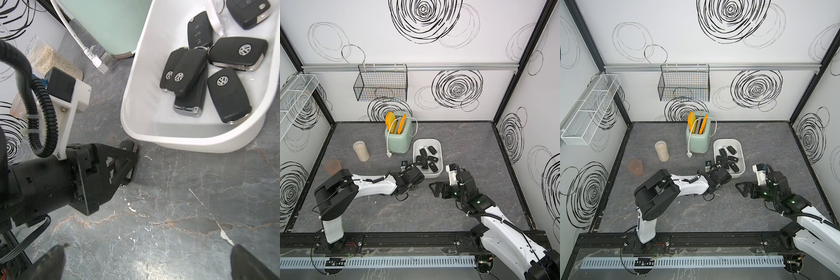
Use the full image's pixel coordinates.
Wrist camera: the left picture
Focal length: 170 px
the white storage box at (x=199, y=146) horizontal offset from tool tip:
right: 4.5 cm
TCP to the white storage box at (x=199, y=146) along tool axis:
7.4 cm
